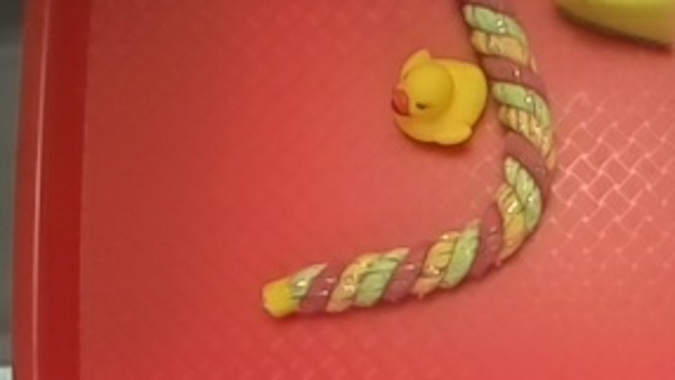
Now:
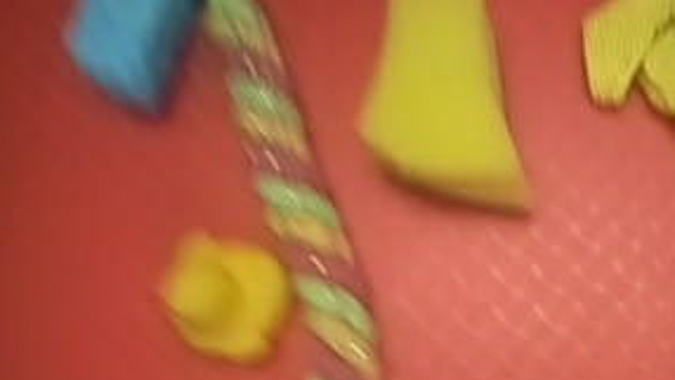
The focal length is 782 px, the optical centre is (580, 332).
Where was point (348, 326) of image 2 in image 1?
[538, 121]
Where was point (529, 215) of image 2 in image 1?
[673, 51]
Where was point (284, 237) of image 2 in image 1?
[487, 51]
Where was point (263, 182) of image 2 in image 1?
[469, 11]
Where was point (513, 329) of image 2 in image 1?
[657, 136]
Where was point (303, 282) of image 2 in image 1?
[500, 87]
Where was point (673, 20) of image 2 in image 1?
out of view
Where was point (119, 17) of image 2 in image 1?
out of view
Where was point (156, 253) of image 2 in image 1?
[381, 66]
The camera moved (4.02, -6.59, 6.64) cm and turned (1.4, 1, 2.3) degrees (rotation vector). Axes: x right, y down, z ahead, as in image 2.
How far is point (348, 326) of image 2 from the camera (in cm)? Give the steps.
Same point in image 1: (538, 121)
Lens distortion: small
Corrected for the turn = (538, 121) rotated by (-1.4, -1, -2.3) degrees = (517, 143)
Parallax in y = 143 - 326 = -183 px
Pixels from centre = 143 - 332 = -189 px
Depth = (focal length * move down - pixels from centre * move ahead) / parallax = (782 * (-6.59) - (-189) * 6.64) / (-183) = (-5153.38 - (-1254.96)) / (-183) = -3898.42 / (-183) = 21.3 cm
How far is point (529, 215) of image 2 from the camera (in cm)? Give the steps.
Same point in image 1: (673, 51)
Lens distortion: small
Corrected for the turn = (673, 51) rotated by (-1.4, -1, -2.3) degrees = (648, 70)
Parallax in y = 70 - 215 = -145 px
Pixels from centre = 70 - 332 = -262 px
Depth = (focal length * move down - pixels from centre * move ahead) / parallax = (782 * (-6.59) - (-262) * 6.64) / (-145) = (-5153.38 - (-1739.68)) / (-145) = -3413.7 / (-145) = 23.5 cm
